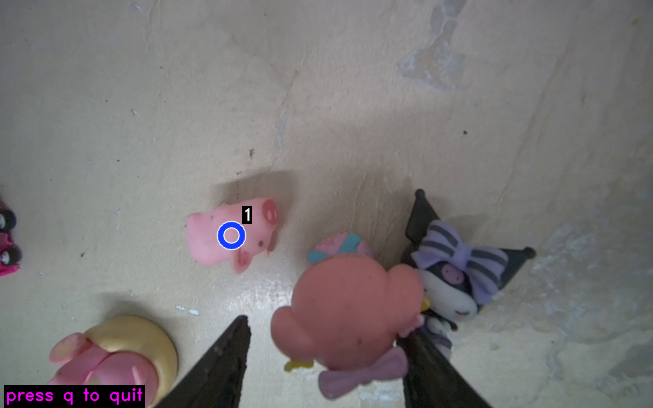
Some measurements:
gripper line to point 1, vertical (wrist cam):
2.9 centimetres up.
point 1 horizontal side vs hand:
Left.
